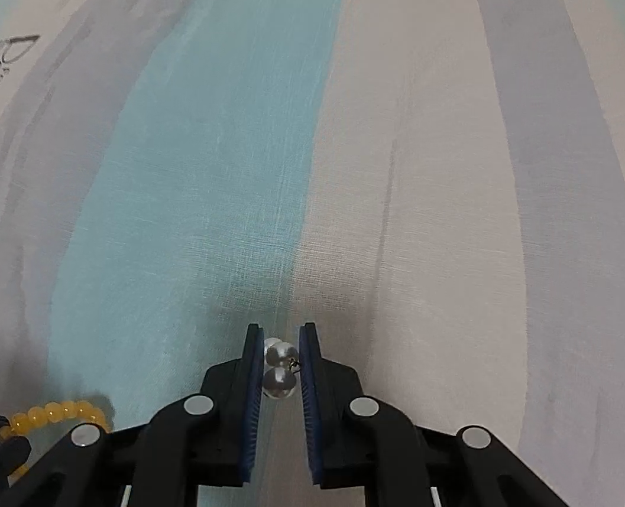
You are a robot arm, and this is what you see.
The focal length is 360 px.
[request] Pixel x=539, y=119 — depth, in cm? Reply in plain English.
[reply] In camera coordinates, pixel x=539, y=119 has a depth of 25.3 centimetres.
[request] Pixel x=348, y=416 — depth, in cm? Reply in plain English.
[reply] In camera coordinates, pixel x=348, y=416 has a depth of 7.8 centimetres.
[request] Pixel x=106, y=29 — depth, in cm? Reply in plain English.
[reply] In camera coordinates, pixel x=106, y=29 has a depth of 26.3 centimetres.
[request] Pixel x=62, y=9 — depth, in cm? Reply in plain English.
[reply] In camera coordinates, pixel x=62, y=9 has a depth of 27.8 centimetres.
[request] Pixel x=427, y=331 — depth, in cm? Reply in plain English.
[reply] In camera coordinates, pixel x=427, y=331 has a depth of 19.4 centimetres.
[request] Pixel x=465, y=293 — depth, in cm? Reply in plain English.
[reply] In camera coordinates, pixel x=465, y=293 has a depth of 20.2 centimetres.
